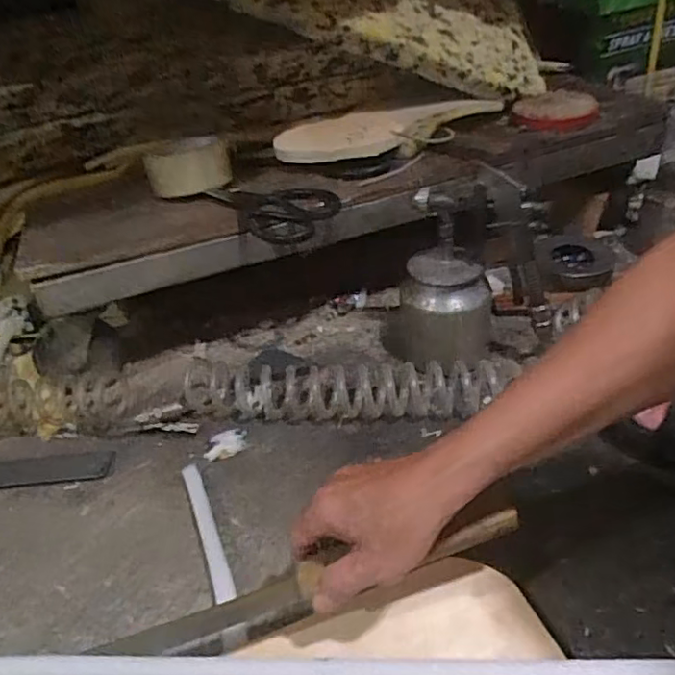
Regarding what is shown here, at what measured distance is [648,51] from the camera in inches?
39.75

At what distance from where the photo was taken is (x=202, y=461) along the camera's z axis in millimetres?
633

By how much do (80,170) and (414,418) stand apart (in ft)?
1.730

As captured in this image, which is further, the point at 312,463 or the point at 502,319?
the point at 502,319

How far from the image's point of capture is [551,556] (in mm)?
506

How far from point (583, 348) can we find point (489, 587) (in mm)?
229

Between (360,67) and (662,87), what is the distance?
58.9 cm

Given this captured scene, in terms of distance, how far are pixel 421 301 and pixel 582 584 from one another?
12.16 inches

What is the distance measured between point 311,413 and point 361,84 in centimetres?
47.7

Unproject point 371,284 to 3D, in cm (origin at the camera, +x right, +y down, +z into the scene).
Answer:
(4.9, -7.7, 87.8)

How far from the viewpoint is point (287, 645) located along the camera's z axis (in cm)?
45.5

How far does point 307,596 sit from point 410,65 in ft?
2.168

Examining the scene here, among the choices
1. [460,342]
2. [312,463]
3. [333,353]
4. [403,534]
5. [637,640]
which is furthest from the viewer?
[333,353]

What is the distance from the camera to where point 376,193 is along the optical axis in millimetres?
701

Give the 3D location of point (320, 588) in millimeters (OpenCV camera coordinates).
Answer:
(-11, 166, 403)

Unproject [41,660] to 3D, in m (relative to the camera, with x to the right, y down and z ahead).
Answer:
(-0.182, 0.199, 0.377)

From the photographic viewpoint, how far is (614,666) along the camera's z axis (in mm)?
319

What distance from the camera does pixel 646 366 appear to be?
33.8cm

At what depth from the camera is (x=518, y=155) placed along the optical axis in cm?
73.3

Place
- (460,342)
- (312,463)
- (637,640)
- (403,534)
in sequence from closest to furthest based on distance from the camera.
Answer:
1. (403,534)
2. (637,640)
3. (312,463)
4. (460,342)

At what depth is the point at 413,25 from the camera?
0.781 meters

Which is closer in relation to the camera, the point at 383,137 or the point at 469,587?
the point at 469,587

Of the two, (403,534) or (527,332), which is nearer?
(403,534)
